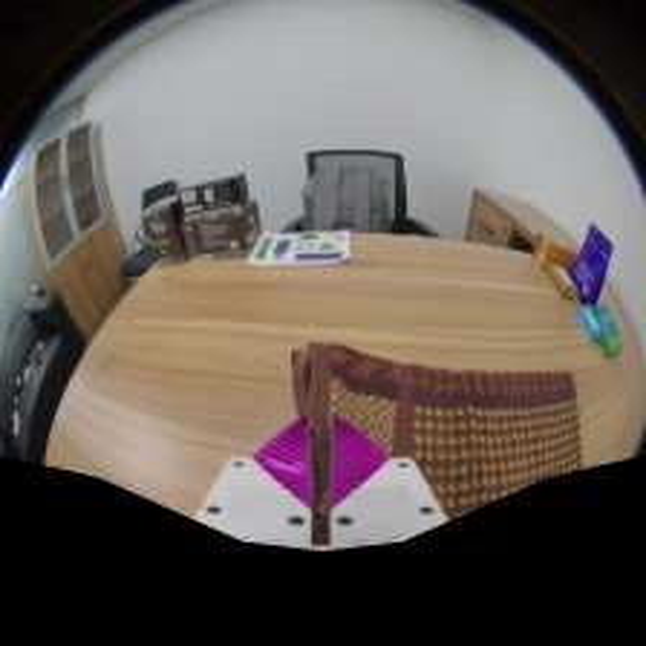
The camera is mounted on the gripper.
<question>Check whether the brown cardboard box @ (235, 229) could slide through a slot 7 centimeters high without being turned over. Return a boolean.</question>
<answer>False</answer>
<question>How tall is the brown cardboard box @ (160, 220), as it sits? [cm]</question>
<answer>Approx. 14.4 centimeters.</answer>
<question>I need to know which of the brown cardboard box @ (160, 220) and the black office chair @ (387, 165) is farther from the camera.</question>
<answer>The black office chair.</answer>
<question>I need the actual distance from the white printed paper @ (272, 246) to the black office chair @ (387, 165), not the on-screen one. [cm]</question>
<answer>Approx. 73.1 centimeters.</answer>
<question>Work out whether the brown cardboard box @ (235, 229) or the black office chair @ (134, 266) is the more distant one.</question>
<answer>The black office chair.</answer>
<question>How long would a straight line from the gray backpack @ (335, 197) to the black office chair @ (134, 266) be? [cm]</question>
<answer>Approx. 141.4 centimeters.</answer>
